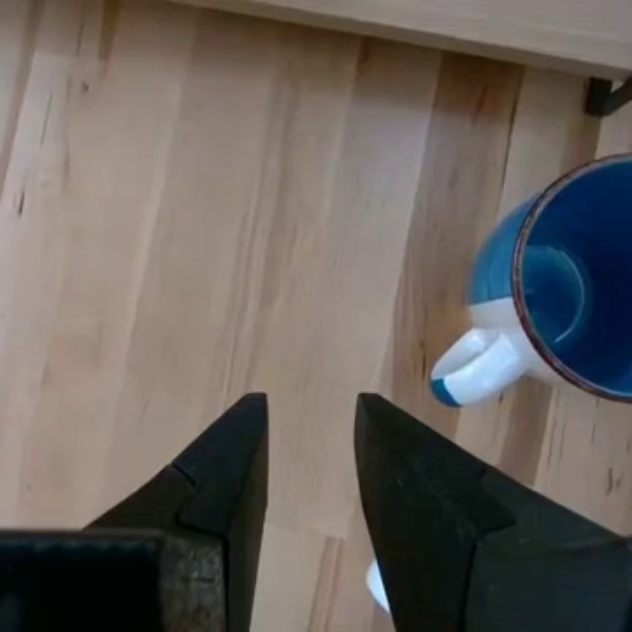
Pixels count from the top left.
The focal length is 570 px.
(1) For alignment with the handle near (483, 362), would you move the gripper left or right?
Solution: Right
(2) Determine the left-right offset of the light blue mug near (624, 278) from the fingertips.
Solution: Right 15 cm
(3) How far must you still advance to be level with the handle near (483, 362)?
Solution: 10 cm
(4) How far is it, along the gripper's heading, from the fingertips to the light blue mug near (624, 278)?
Solution: 15 cm
